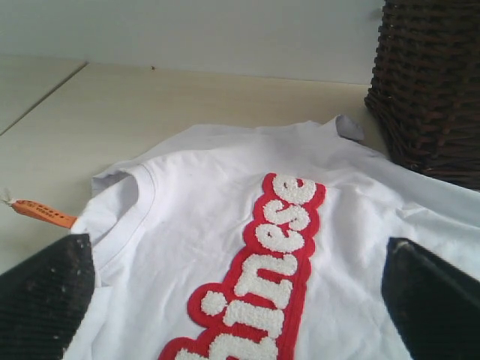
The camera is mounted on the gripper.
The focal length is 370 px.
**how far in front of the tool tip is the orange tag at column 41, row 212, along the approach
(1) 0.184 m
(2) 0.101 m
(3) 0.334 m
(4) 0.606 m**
(1)

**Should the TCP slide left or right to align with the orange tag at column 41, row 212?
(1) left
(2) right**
(1)

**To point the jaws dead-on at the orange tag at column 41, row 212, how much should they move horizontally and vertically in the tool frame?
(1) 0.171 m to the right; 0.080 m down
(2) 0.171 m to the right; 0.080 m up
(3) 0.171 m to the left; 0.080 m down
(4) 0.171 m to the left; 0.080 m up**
(3)

